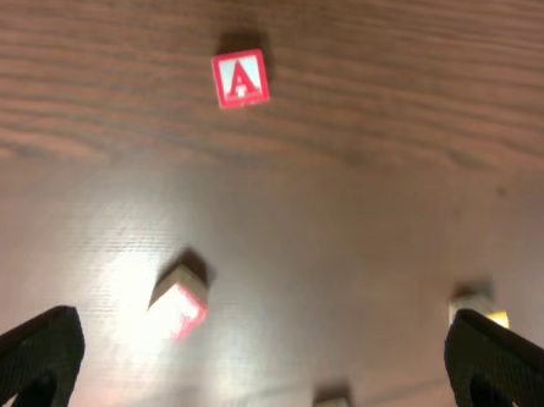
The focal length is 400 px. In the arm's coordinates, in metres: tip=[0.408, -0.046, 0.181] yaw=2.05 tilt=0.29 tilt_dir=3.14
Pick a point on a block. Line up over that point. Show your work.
Block: at (237, 66)
Spot straight below the gripper: (222, 183)
Offset right in the image ≈ 0.008 m
Offset up in the image ≈ 0.075 m
Image right, in the arm's axes = (cos(yaw), sin(yaw)) = (cos(2.05), sin(2.05)) = (-0.461, 0.887)
Image up, in the arm's axes = (-sin(yaw), cos(yaw)) = (-0.887, -0.461)
Move = offset right × image right + offset up × image up = 0.008 × (-0.461, 0.887) + 0.075 × (-0.887, -0.461) = (-0.070, -0.027) m
New position = tip + move = (0.408, -0.046) + (-0.070, -0.027) = (0.338, -0.073) m
Distance to move = √((-0.070)² + (-0.027)²) = 0.075 m
Lined up before the move (within 0.02 m)? 0.075 ≥ 0.02, so no
